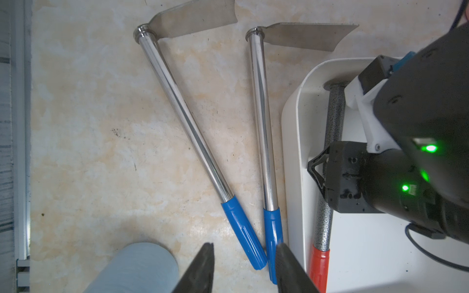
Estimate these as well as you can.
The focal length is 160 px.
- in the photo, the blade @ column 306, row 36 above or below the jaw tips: above
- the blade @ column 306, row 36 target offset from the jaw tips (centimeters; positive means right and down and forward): 10, -12, 21
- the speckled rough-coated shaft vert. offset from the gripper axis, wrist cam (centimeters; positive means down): -4
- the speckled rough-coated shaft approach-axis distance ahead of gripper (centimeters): 16
